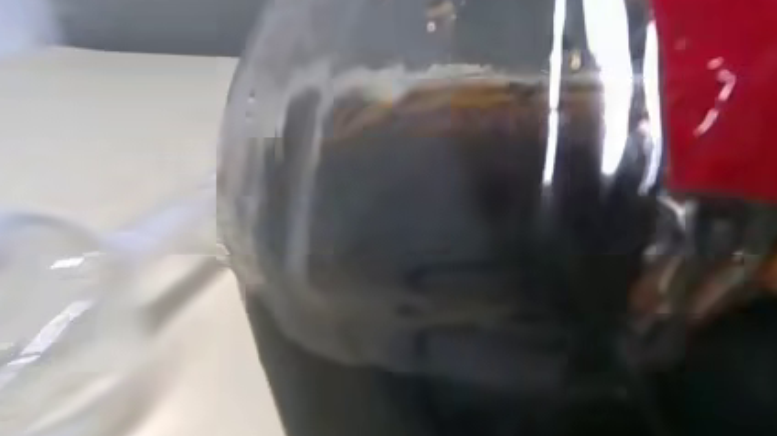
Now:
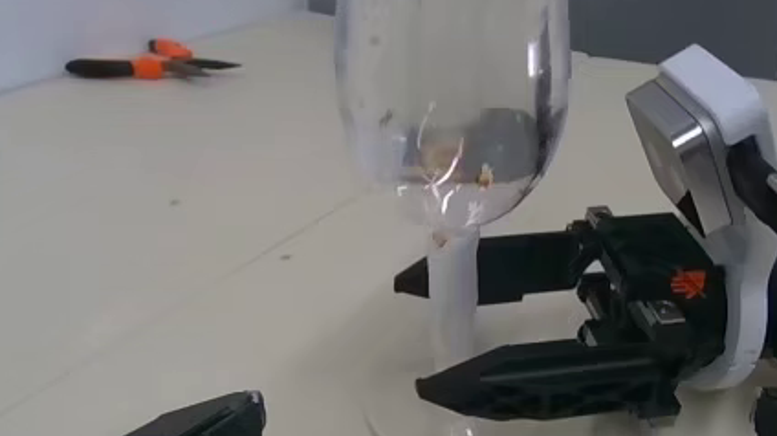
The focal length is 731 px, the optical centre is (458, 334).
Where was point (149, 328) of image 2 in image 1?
out of view
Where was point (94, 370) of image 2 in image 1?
out of view
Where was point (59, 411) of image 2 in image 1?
out of view
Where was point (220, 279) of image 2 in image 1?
out of view
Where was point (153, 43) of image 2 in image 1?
out of view
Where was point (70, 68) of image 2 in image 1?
out of view
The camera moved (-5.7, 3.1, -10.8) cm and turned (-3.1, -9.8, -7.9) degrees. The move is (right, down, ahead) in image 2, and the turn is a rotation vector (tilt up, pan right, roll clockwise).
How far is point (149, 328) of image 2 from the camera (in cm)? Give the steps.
In image 1: out of view, so can't triangulate
Estimated depth ≈ 33.7 cm
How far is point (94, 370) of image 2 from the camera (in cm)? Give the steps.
In image 1: out of view, so can't triangulate
Estimated depth ≈ 31.2 cm
